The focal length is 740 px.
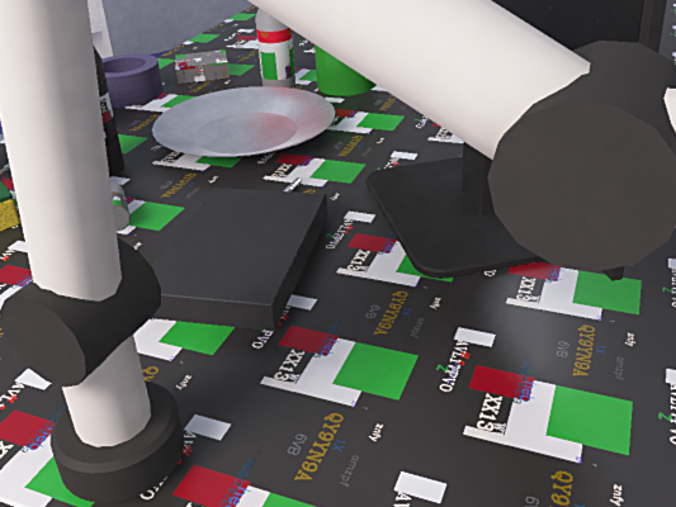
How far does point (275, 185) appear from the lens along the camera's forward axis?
0.844m

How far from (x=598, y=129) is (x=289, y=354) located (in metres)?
0.398

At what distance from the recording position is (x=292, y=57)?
111.0cm

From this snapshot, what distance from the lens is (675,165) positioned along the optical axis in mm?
230

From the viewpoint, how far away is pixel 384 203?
77.4 centimetres

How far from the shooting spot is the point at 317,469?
0.495m

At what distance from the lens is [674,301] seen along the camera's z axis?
62.5 centimetres

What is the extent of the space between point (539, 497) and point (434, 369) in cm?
13.0

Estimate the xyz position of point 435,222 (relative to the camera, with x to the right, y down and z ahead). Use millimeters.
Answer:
(97, -31, 735)

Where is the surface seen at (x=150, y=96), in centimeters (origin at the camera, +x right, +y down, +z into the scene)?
(-28.7, -23.9, 110.5)

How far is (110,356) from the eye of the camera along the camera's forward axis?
0.443m

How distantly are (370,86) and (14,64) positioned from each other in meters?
0.804

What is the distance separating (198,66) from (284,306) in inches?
25.39

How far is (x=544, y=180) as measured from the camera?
0.251m

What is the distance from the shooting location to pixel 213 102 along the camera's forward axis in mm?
1040

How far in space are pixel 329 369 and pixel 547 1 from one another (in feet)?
1.037

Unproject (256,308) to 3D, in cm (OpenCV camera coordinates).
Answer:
(-6.7, 4.5, 60.9)

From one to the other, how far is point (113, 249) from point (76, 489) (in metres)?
0.169
